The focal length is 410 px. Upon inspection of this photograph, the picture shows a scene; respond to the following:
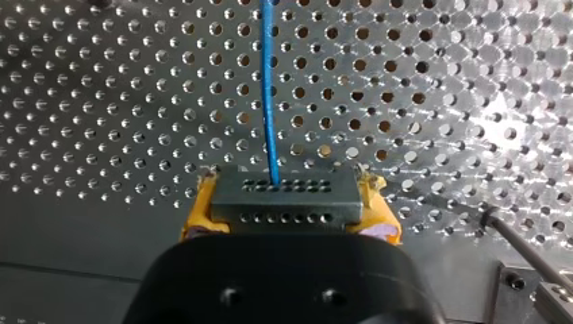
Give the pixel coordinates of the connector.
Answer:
[284,196]

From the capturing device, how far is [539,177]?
28.2 centimetres

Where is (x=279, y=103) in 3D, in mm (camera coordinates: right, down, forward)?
(-7, -52, 300)

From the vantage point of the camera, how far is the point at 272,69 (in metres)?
0.292

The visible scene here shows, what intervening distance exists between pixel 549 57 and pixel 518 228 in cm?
11.8

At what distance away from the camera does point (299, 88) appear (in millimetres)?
301

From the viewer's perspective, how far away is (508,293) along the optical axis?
0.983 feet

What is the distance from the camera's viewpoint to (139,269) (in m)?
0.356

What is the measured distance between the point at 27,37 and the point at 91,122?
0.079 m

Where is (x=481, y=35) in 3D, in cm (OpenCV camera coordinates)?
(12.8, -9.1, 27.0)

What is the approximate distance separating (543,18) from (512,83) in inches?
1.69

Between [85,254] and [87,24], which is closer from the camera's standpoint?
[87,24]

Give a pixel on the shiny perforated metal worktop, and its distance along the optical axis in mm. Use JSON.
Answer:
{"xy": [102, 101], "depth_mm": 316}

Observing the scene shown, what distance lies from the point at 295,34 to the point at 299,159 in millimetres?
90

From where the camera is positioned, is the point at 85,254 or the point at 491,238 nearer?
the point at 491,238

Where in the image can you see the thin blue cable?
[268,101]

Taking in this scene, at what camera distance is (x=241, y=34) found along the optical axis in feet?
0.951

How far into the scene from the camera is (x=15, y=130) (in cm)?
33.4

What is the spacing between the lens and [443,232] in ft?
0.990

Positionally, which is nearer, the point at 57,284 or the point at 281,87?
the point at 281,87
